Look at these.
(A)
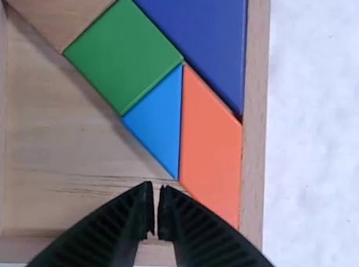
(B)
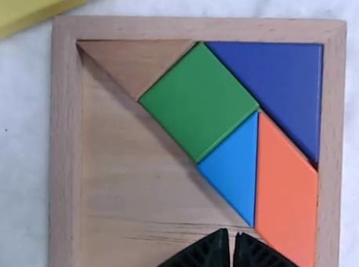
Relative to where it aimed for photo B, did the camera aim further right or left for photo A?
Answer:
right
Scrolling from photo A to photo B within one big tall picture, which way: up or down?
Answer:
up
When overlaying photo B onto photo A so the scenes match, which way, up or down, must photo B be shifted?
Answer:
up
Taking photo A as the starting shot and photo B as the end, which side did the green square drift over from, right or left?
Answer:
left
